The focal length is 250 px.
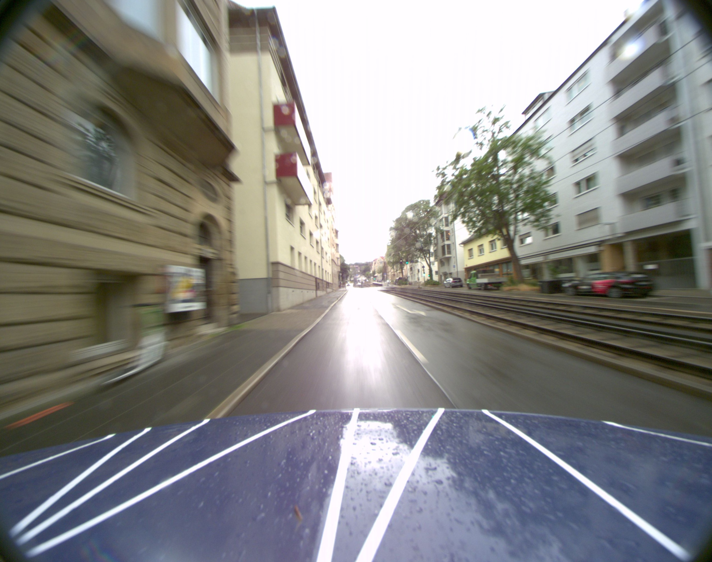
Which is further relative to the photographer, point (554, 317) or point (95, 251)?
point (554, 317)

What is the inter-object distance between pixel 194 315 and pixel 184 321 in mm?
302

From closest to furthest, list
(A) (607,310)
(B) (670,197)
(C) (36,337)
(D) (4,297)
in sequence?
(D) (4,297) → (C) (36,337) → (A) (607,310) → (B) (670,197)

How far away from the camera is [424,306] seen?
48.6 ft

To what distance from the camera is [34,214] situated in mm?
3397

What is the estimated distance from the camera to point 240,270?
43.5ft

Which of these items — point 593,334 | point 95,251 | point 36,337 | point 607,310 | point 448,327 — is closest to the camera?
point 36,337

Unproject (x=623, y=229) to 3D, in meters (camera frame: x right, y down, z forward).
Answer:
(18.04, -3.66, 16.95)

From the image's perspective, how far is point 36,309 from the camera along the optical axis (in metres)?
3.33

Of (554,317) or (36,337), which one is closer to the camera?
(36,337)

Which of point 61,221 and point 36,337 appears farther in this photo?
point 61,221

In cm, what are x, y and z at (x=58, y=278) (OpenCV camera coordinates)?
(-432, -8, 361)

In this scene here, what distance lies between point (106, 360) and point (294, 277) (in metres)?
11.8

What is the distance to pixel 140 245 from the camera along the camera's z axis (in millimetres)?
5000

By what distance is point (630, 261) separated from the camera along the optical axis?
17.1 meters

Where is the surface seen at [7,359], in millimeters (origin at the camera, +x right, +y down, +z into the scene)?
(-4237, 916, 3026)

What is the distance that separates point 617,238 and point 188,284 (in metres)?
25.2

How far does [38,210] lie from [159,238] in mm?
2119

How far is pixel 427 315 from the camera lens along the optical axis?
11.9 metres

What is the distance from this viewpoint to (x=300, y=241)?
18603 millimetres

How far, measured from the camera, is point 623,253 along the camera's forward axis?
60.3ft

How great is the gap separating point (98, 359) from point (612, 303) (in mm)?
20565

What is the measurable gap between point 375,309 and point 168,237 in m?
10.8
